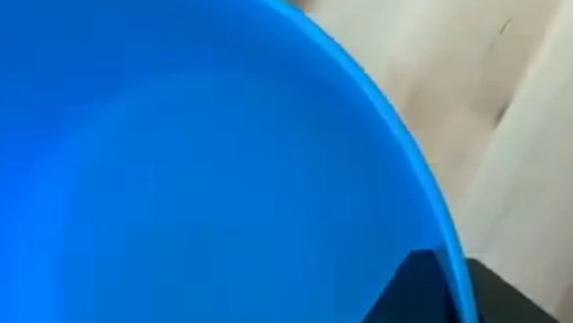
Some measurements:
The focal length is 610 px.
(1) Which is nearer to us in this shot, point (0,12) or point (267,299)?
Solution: point (0,12)
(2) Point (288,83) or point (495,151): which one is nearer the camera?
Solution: point (288,83)
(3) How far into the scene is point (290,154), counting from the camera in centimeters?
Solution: around 12.3 cm
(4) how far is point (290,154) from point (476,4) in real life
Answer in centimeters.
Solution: around 7.6 cm
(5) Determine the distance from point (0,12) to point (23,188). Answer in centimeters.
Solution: around 4.2 cm
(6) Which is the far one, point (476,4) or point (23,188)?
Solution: point (476,4)
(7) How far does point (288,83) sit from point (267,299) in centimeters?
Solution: around 4.8 cm
